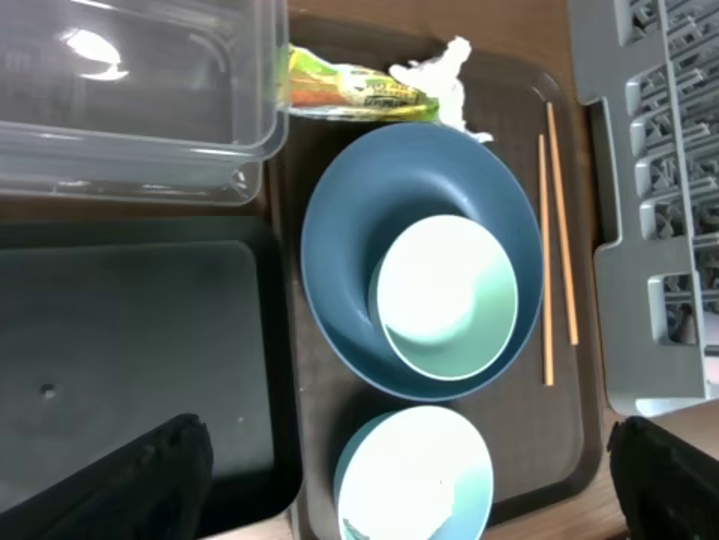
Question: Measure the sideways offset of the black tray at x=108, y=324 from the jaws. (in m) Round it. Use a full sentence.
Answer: The side-to-side move that centers the gripper on the black tray at x=108, y=324 is 0.18 metres left.

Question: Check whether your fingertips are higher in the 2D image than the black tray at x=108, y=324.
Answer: No.

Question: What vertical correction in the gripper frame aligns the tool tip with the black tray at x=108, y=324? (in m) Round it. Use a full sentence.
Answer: In the gripper's own frame, the vertical correction needed to align with the black tray at x=108, y=324 is 0.09 metres down.

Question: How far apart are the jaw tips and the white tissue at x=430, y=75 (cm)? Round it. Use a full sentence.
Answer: From the end effector fingertips to the white tissue at x=430, y=75 it is 34 centimetres.

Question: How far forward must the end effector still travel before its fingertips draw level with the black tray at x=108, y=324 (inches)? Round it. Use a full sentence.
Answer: In the pointing direction, the distance still to close between the jaws and the black tray at x=108, y=324 is 7 inches.

